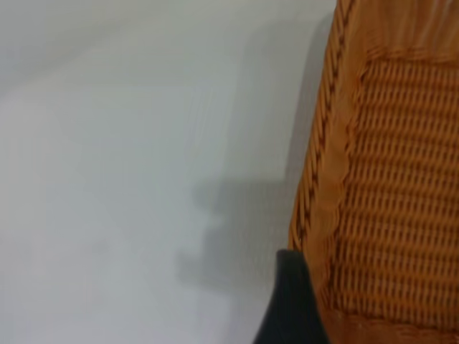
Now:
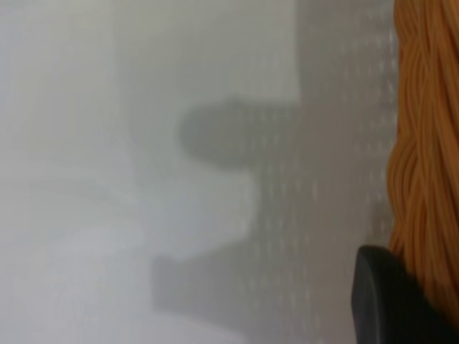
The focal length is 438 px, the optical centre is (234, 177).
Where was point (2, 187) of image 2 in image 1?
[167, 125]
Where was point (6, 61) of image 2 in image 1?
[175, 69]
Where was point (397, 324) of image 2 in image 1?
on the gripper
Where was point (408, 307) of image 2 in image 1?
on the gripper
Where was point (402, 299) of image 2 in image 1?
on the gripper
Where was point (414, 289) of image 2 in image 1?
on the gripper
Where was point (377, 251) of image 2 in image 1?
on the gripper
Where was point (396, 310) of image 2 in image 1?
on the gripper
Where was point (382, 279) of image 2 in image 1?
on the gripper
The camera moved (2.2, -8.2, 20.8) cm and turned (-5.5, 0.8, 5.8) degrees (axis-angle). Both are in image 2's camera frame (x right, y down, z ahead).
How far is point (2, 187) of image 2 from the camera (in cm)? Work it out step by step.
Match in image 1: (167, 125)
Lens distortion: small
Corrected for the turn = (167, 125) rotated by (5.5, -0.8, -5.8) degrees = (152, 89)
Disparity in x = 152 - 2 = 150 px
Pixels from centre = 152 - 234 = -82 px
Depth = (focal length × move right - pixels from centre × move ahead) / disparity = (438 × 2.2 - (-82) × 20.8) / 150 = (963.6 - (-1705.6)) / 150 = 2669.2 / 150 = 17.8 cm
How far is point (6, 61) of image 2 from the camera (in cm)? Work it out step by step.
Match in image 1: (175, 69)
Lens distortion: small
Corrected for the turn = (175, 69) rotated by (5.5, -0.8, -5.8) degrees = (154, 30)
Disparity in x = 154 - 6 = 148 px
Pixels from centre = 154 - 234 = -80 px
Depth = (focal length × move right - pixels from centre × move ahead) / disparity = (438 × 2.2 - (-80) × 20.8) / 148 = (963.6 - (-1664)) / 148 = 2627.6 / 148 = 17.8 cm
